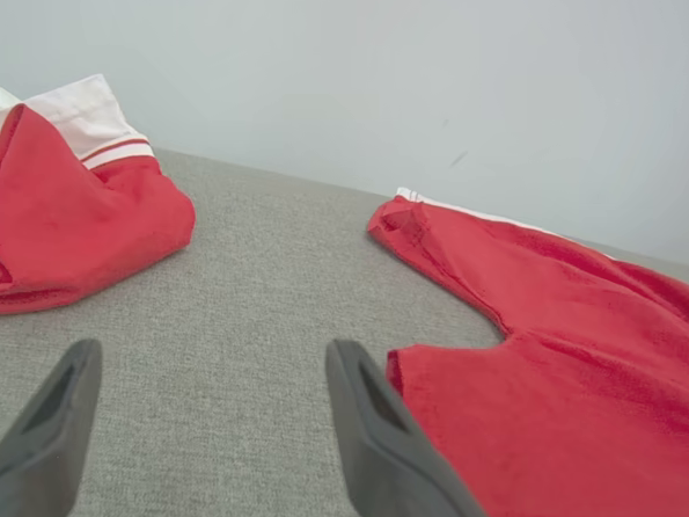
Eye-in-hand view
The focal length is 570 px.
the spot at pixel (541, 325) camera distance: 33 cm
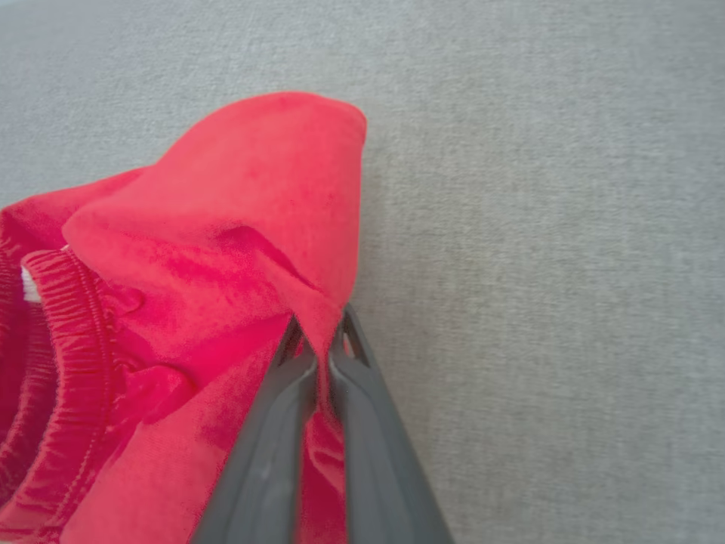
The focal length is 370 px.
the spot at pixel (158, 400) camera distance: 12 cm
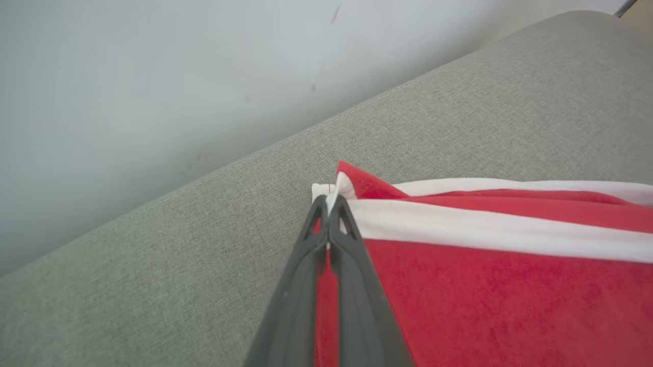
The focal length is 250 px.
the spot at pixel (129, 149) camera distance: 23 cm
